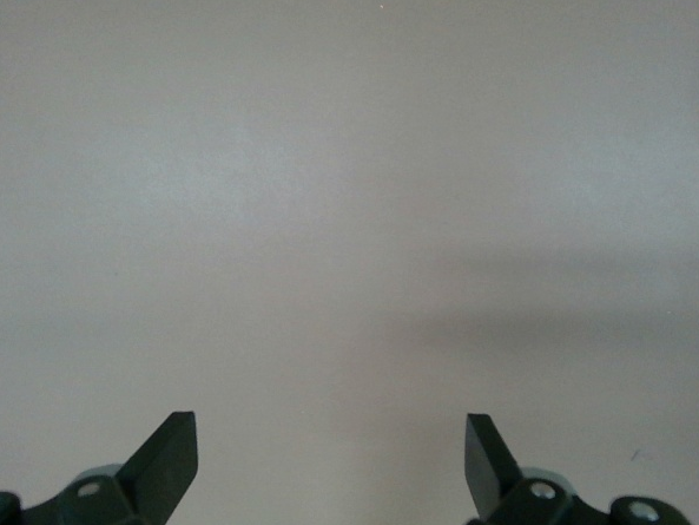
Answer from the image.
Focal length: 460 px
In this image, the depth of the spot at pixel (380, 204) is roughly 591 mm.
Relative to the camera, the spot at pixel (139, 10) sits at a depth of 580 mm.
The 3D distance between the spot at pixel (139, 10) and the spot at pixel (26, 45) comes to 153 mm.
